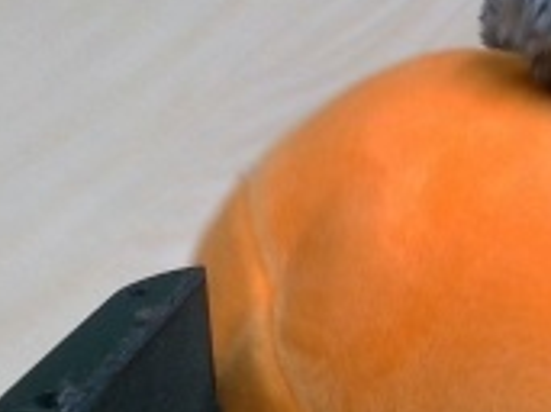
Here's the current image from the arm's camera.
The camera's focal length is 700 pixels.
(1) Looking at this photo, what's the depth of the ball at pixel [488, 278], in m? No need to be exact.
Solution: ~0.08 metres.
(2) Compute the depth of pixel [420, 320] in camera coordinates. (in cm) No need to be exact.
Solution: ~9 centimetres.
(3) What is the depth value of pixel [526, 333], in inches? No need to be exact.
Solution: ~3 inches.
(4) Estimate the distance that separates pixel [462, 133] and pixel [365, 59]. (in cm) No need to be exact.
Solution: ~22 centimetres.
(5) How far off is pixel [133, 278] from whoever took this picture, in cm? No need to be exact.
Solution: ~23 centimetres.
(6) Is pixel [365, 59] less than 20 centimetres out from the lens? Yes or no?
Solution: No.
